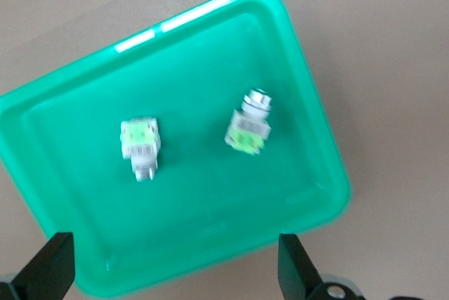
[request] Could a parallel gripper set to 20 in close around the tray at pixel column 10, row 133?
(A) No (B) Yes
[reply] B
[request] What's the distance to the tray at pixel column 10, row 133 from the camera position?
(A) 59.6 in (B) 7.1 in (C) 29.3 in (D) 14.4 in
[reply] D
